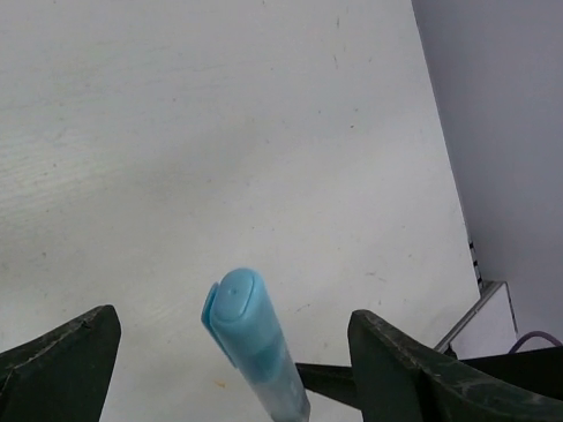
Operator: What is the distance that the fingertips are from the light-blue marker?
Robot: 0.7in
